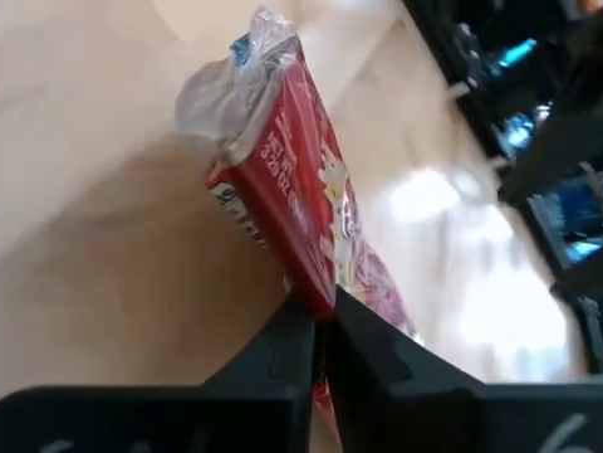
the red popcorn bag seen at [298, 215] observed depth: 8.2 centimetres
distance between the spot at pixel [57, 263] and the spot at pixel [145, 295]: 2.4 centimetres
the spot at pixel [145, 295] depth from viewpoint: 11.0 centimetres
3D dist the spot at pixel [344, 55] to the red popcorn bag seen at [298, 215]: 22.0 centimetres
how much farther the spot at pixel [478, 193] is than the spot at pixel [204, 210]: 29.1 centimetres
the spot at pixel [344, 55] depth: 27.1 centimetres
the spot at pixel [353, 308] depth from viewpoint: 8.8 centimetres
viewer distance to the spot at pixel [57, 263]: 9.5 centimetres
